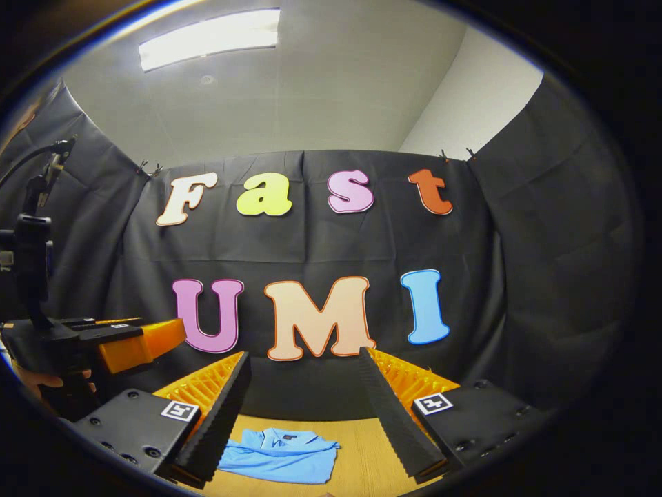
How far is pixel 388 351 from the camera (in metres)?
0.66

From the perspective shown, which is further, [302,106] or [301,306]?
[302,106]

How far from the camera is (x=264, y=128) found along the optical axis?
2.21 metres

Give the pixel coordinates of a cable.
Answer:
(5, 177)

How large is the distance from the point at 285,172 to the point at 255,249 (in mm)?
445

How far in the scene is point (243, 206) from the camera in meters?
0.84

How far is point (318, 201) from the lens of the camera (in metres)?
0.93

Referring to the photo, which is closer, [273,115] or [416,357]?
[416,357]

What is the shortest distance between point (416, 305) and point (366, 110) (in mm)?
2598

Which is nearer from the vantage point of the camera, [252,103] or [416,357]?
[416,357]

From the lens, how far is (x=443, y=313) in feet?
2.38

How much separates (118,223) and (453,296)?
1.43 m

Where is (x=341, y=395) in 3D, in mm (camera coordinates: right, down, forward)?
(54, 550, 582)

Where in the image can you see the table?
(356, 456)

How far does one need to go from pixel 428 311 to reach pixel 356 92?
2.53 m

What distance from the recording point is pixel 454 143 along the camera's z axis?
1731 mm

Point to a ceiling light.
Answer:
(210,36)

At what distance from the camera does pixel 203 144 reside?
2158 mm

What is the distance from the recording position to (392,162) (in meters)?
1.08

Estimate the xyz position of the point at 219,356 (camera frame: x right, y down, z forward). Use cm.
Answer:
(-37.7, 43.0, 61.1)

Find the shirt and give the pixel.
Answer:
(280, 456)
